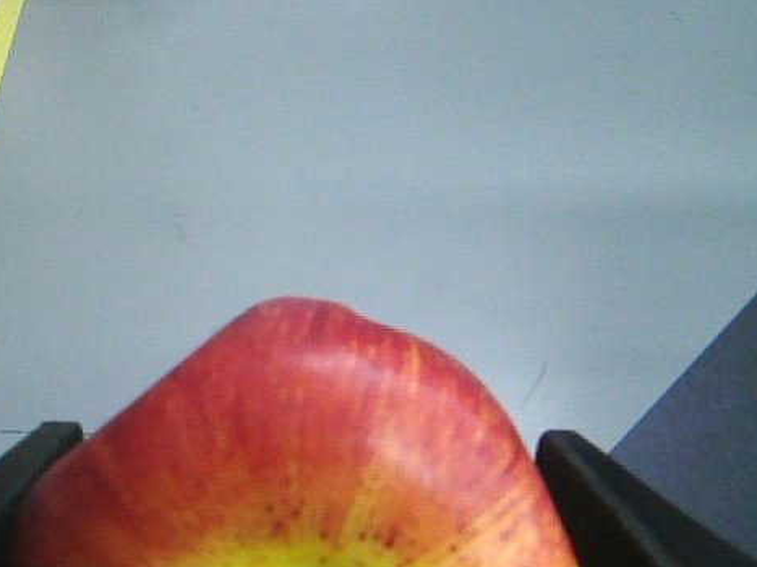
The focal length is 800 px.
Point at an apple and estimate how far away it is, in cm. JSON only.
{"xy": [313, 515], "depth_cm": 8.9}
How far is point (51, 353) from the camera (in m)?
1.214
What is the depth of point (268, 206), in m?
1.349
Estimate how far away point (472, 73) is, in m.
1.503
